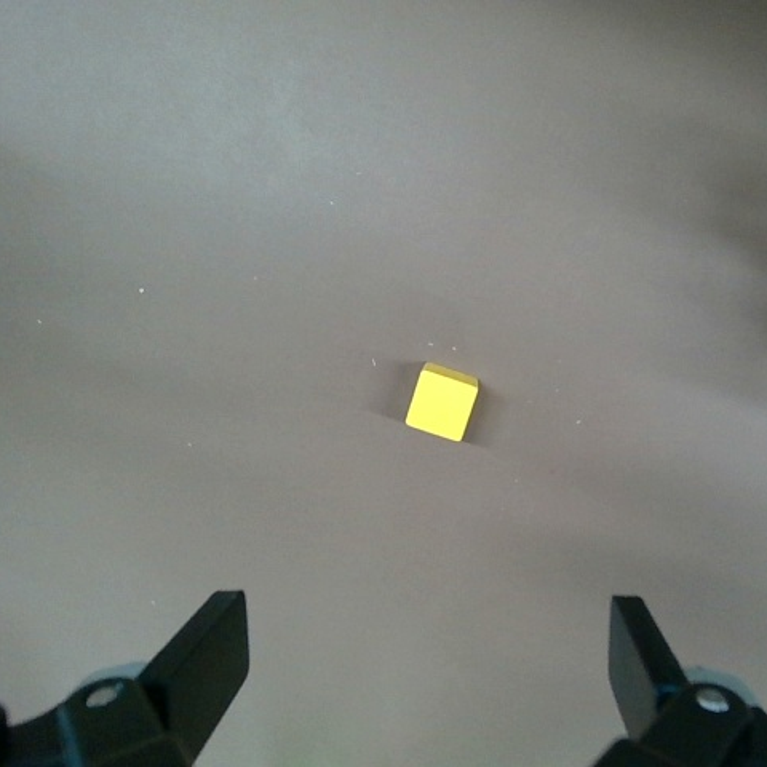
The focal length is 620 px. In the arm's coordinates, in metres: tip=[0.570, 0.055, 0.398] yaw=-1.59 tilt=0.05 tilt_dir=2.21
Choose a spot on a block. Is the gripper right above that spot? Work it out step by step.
Block: pixel (441, 403)
Where the gripper would land: (475, 396)
Error right in the image: about -0.028 m
Error up in the image: about -0.006 m
Image right, in the arm's axes = (cos(yaw), sin(yaw)) = (cos(-1.59), sin(-1.59)) = (-0.019, -1.000)
Image up, in the arm's axes = (-sin(yaw), cos(yaw)) = (1.000, -0.019)
Move = error right * image right + error up * image up = -0.028 * (-0.019, -1.000) + (-0.006) * (1.000, -0.019) = (-0.005, 0.028) m
New position = tip + move = (0.570, 0.055) + (-0.005, 0.028) = (0.565, 0.083) m
Distance to move = sqrt((-0.005)^2 + 0.028^2) = 0.028 m
Lined up (within 0.02 m)? 0.028 >= 0.02, so no
